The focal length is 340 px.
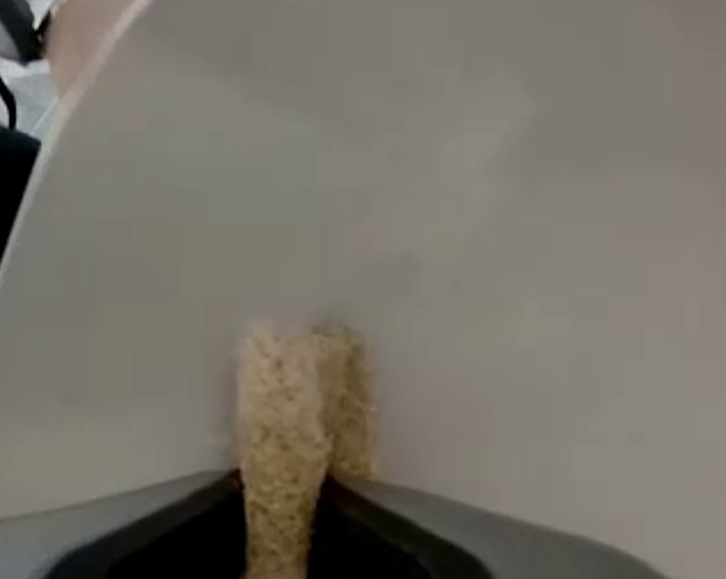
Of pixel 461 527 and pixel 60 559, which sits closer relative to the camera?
pixel 60 559

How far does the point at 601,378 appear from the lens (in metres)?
0.092

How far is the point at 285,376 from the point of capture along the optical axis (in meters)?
0.100

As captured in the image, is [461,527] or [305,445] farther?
[305,445]

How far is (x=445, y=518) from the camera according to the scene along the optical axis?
6.9 centimetres

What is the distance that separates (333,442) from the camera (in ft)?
0.346

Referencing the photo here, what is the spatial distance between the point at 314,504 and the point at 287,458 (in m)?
0.017

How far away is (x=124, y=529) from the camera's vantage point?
5.2 cm

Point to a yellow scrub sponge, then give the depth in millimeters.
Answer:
(285, 447), 93 millimeters

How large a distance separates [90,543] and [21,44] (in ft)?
0.523

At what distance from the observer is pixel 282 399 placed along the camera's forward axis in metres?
0.097

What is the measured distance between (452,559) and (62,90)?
16.0 centimetres

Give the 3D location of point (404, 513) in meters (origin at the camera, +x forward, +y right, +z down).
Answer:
(0.074, 0.012, 0.052)

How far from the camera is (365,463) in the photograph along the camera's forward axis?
0.112 metres

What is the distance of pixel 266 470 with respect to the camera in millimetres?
91

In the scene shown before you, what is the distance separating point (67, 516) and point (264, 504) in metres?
0.054

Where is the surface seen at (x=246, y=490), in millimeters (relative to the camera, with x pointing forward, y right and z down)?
(89, -32, 60)
